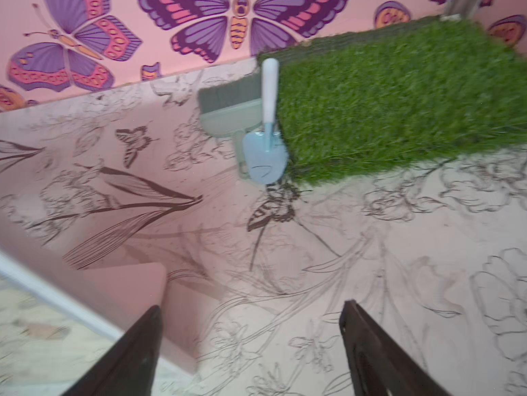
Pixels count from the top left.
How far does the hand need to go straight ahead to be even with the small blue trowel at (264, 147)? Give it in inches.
~10.0 inches
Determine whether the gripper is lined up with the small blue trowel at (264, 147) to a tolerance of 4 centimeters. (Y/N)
Y
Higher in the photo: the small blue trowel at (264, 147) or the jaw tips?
the small blue trowel at (264, 147)
